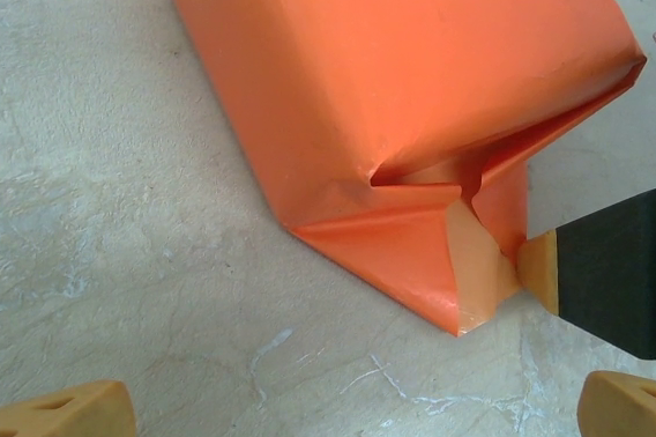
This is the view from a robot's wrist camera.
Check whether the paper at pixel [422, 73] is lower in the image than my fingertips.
no

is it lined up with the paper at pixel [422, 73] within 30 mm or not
no

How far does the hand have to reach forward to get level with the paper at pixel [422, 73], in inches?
2.6

